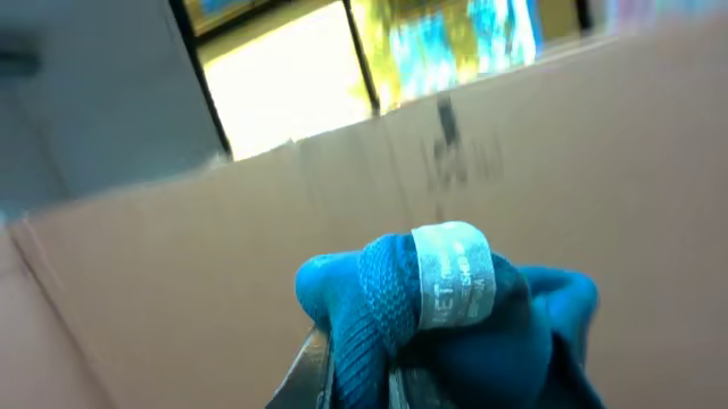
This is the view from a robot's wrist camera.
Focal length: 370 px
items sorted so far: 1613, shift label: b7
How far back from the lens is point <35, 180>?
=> roughly 287.8 cm
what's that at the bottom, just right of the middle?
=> a bunched-up blue knit cloth
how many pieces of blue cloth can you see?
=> there's one piece of blue cloth.
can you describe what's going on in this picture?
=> a bunched-up piece of blue fabric with a pale tag is held up close to the camera at the bottom. behind it is a big blurry brown cardboard surface, and bright window-like panes show above its top edge.
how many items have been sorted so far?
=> 1613 items have been sorted so far.
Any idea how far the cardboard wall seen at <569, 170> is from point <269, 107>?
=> roughly 234.2 cm
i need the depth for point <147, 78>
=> roughly 265.5 cm
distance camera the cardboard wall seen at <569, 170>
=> roughly 49.6 cm
